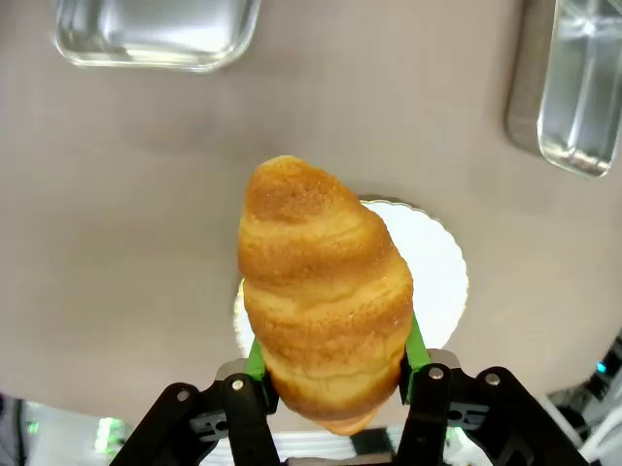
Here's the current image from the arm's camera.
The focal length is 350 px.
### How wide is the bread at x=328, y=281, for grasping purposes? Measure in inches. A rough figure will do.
My estimate is 2 in.

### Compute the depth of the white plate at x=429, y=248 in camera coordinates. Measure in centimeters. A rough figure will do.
I'd estimate 30 cm.

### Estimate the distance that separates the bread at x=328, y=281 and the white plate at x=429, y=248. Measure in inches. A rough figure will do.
About 9 in, straight-line.

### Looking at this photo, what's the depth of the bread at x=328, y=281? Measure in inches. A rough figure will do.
4 in, roughly.

